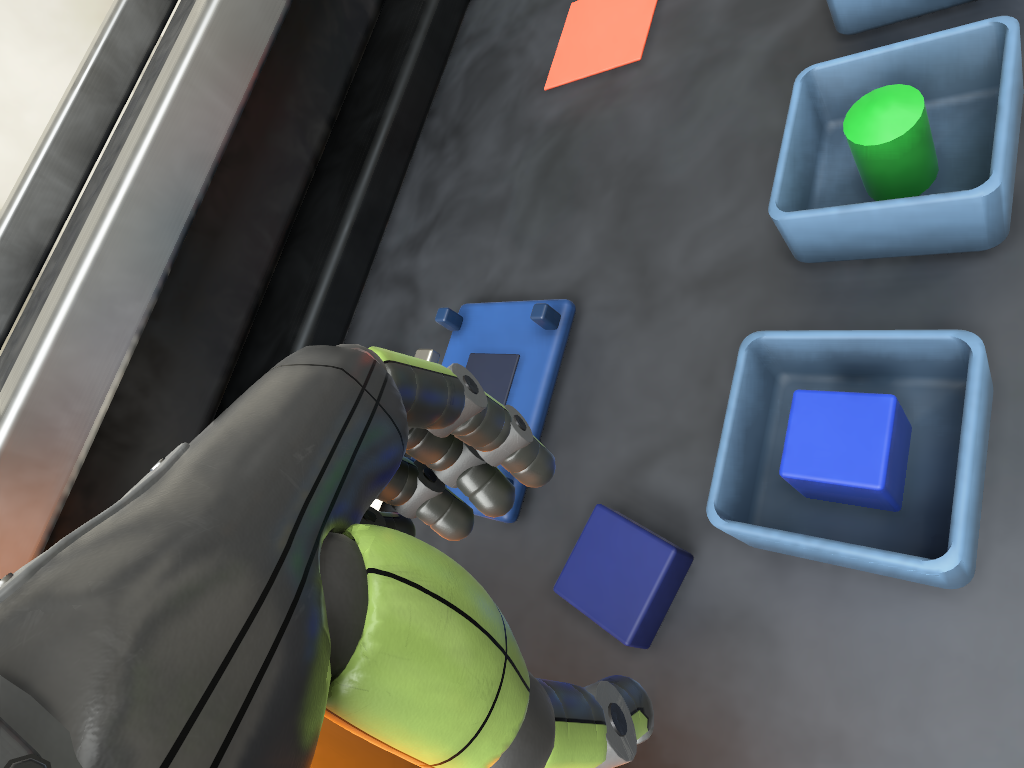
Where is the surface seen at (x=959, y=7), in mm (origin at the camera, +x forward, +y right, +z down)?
(298, 206, -173)

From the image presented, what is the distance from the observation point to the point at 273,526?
0.09 m

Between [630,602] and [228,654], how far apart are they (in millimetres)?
220

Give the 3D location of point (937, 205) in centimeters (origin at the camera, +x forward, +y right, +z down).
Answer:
(23.4, 15.4, -6.4)

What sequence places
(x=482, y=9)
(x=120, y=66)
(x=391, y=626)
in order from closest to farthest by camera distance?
(x=391, y=626)
(x=482, y=9)
(x=120, y=66)

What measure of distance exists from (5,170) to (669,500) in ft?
11.69

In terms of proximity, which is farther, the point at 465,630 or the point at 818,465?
the point at 818,465

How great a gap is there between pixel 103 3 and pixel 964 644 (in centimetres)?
402.9

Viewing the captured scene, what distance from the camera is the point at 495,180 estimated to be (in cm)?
47.0

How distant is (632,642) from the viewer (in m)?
0.26

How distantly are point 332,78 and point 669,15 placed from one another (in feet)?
0.98

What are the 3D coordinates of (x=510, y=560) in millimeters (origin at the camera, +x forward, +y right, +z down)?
(338, -1, 92)

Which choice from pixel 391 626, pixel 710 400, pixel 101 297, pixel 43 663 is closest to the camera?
pixel 43 663

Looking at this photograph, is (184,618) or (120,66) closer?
(184,618)

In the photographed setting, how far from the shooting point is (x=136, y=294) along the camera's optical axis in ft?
1.35

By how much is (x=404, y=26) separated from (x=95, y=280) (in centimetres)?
34.4

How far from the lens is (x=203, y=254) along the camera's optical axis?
0.49m

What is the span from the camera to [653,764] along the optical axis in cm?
25.8

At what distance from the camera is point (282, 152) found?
53.4 cm

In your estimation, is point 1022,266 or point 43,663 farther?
point 1022,266

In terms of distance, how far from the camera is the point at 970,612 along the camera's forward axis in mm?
216

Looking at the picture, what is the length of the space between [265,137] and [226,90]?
0.07 meters

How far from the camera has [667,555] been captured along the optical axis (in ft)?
0.87
